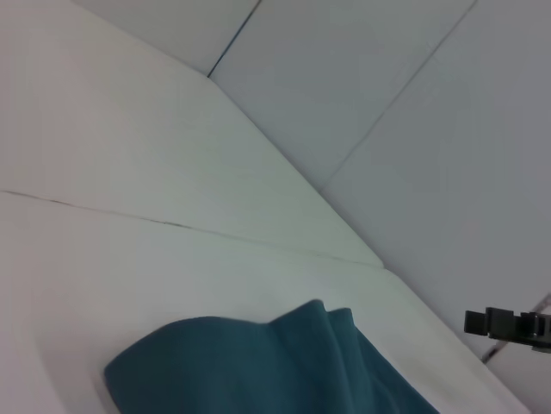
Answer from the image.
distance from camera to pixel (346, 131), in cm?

92.7cm

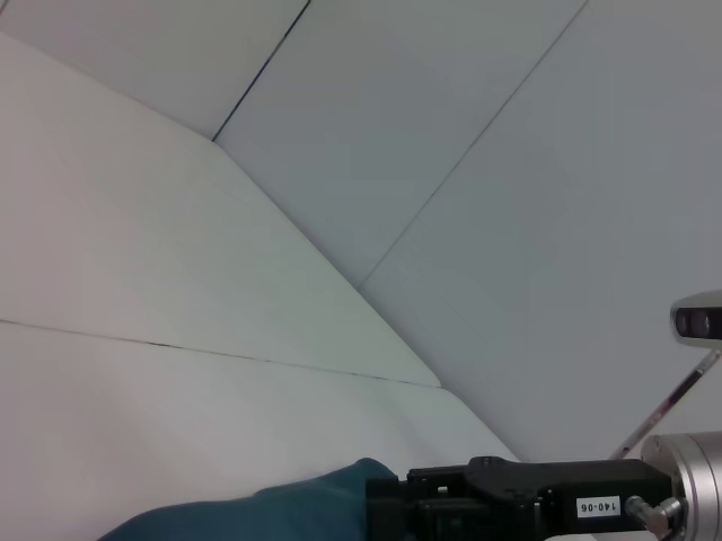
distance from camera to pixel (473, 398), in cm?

83.9cm

